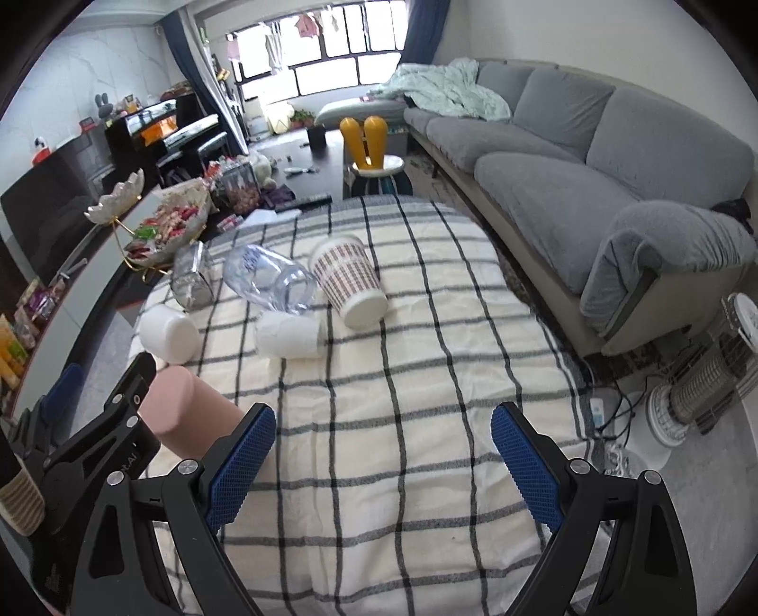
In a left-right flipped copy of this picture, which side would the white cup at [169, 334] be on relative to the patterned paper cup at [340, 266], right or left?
Right.

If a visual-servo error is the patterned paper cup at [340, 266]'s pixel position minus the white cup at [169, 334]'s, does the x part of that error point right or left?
Right.

